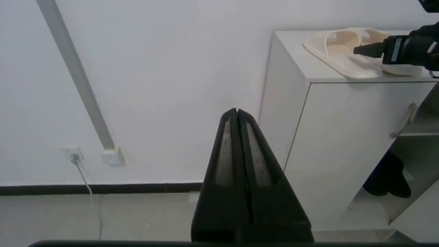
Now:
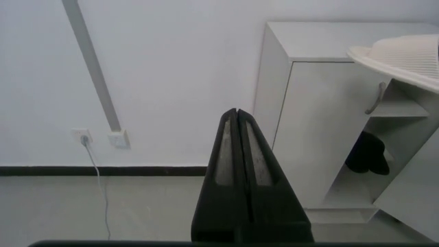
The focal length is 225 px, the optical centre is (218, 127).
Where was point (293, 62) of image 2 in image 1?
[311, 84]
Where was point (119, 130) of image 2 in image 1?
[113, 147]
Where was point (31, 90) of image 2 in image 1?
[13, 107]
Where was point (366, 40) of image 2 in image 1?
hidden
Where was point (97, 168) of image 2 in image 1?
[88, 186]
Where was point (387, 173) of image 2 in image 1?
[408, 195]
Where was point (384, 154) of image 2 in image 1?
[403, 172]
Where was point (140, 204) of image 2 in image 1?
[137, 226]
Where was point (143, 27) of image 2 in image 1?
[134, 37]
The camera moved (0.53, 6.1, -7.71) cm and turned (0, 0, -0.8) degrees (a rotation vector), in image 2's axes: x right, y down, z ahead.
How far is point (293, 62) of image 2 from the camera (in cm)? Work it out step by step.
Match in image 1: (311, 84)
Lens distortion: small
With the camera's turn undone = (311, 84) rotated by (0, 0, 0.8) degrees = (312, 85)
Parallax in y = 85 - 62 = 23 px
Pixels from centre = 85 - 127 = -42 px
Depth = (focal length * move down - pixels from centre * move ahead) / parallax = (225 * 6.1 - (-42) * (-7.71)) / 23 = (1372.5 - 323.82) / 23 = 1048.68 / 23 = 45.6 cm
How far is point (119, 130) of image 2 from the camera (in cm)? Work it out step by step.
Match in image 1: (113, 147)
Lens distortion: small
With the camera's turn undone = (113, 147) rotated by (0, 0, 0.8) degrees = (113, 146)
Parallax in y = 146 - 130 = 16 px
Pixels from centre = 146 - 127 = 19 px
Depth = (focal length * move down - pixels from centre * move ahead) / parallax = (225 * 6.1 - 19 * (-7.71)) / 16 = (1372.5 - (-146.49)) / 16 = 1518.99 / 16 = 94.9 cm
